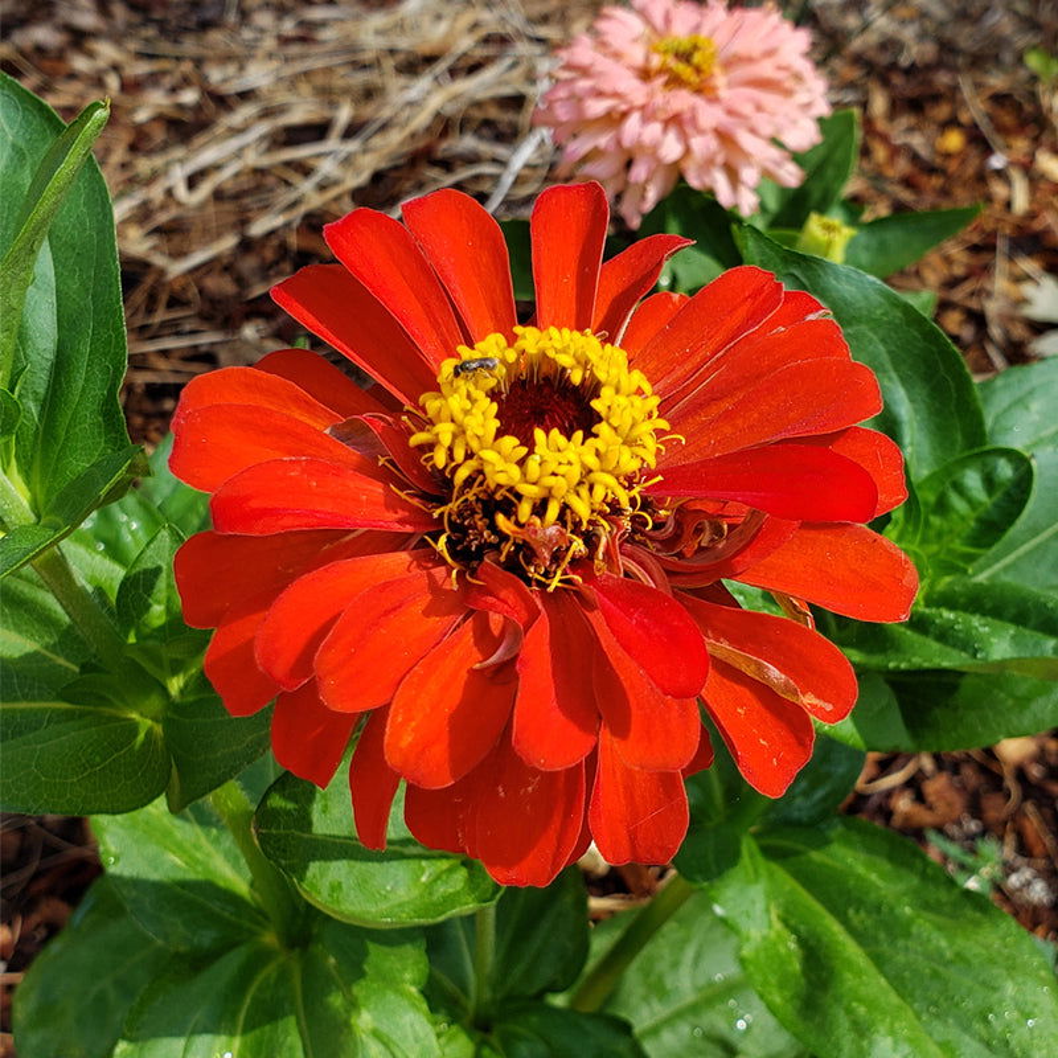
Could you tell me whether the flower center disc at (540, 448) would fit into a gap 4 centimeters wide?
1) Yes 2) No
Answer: 1
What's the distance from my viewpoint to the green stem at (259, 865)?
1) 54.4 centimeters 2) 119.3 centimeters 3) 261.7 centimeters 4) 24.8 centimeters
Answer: 4
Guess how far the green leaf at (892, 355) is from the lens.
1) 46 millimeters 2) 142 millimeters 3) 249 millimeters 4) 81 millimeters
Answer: 3
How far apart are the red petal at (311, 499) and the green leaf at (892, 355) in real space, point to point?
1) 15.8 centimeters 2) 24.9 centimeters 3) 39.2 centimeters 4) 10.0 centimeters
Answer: 4
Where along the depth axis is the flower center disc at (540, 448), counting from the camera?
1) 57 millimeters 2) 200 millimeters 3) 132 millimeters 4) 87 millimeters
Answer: 2
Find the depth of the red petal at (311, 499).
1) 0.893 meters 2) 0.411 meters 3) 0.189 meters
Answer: 3
